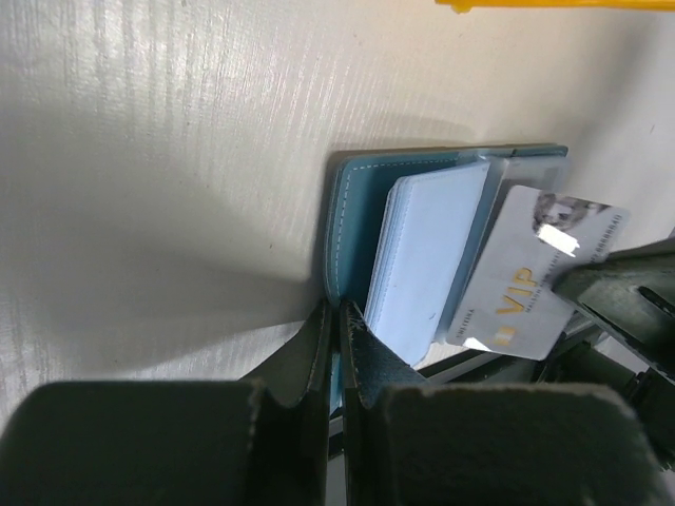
**Which is nearer to us in this shot, the grey-white credit card located at <533, 274> or the point at <636, 241>?
(A) the point at <636, 241>
(B) the grey-white credit card located at <533, 274>**
(B)

**Which is nearer to us in this shot, the point at <122, 351> or the point at <628, 77>?
(A) the point at <122, 351>
(B) the point at <628, 77>**
(A)

**Which is nearer to us in this shot, the point at <547, 333> or the point at <259, 36>?
(A) the point at <259, 36>
(B) the point at <547, 333>**
(A)

